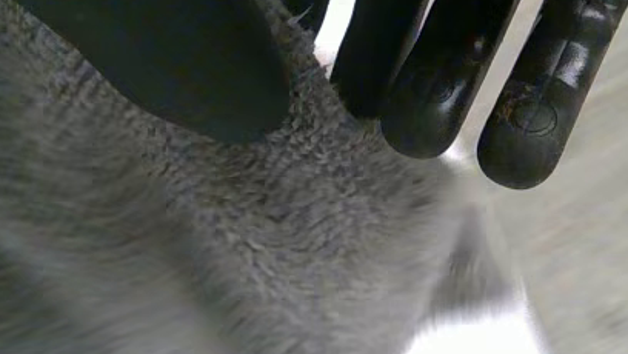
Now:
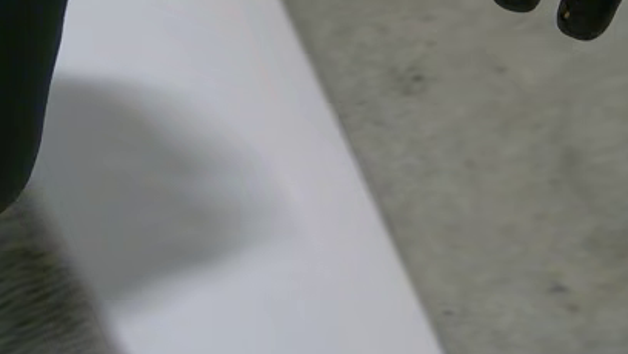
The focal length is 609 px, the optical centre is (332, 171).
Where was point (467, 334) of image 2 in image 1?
out of view
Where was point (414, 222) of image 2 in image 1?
out of view
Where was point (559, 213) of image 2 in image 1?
out of view
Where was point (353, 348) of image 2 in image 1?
out of view
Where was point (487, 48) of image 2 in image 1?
out of view
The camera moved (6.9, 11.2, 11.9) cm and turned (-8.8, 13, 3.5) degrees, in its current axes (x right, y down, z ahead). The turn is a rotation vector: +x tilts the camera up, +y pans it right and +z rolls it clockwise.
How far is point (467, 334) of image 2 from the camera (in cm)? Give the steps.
Match in image 1: out of view, so can't triangulate
Depth by eye ≈ 50.1 cm
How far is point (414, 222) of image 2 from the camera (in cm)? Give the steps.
Match in image 1: out of view, so can't triangulate
Depth by eye ≈ 51.0 cm
